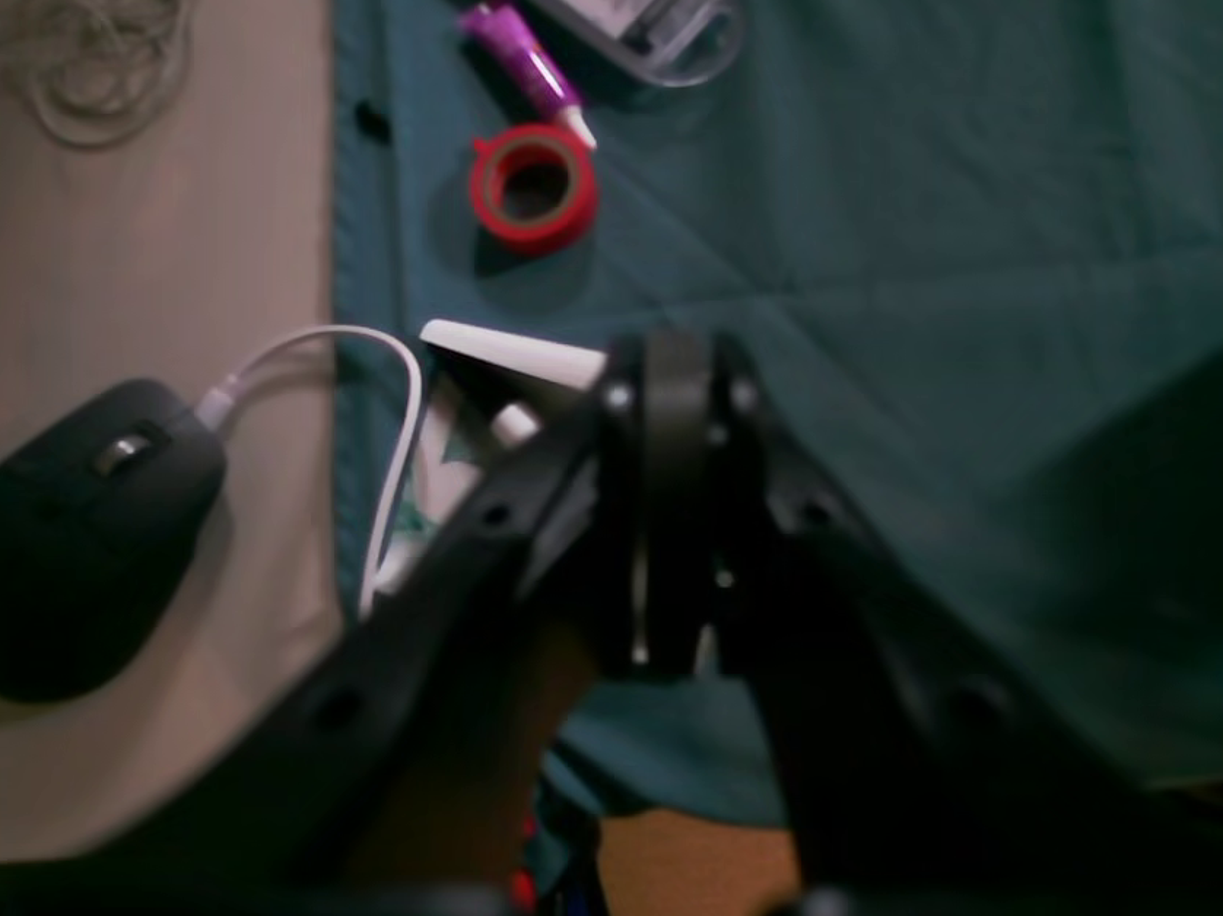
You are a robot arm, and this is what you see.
Question: Which side of the mouse, right or left in the image, would need padding to protect it from a sideways knock against the red tape roll?
Answer: Right.

Question: If the mouse rolls and bumps the red tape roll, does the red tape roll get pushed right or left as the camera sees it?
Answer: Right.

Question: In pixel coordinates where y counts downward from the top row, which of the mouse or the red tape roll has the smaller y value?
Answer: The red tape roll.

Question: If the robot collected items in top-down order as shown in the photo, which of the mouse or the red tape roll would be collected later?
Answer: The mouse.

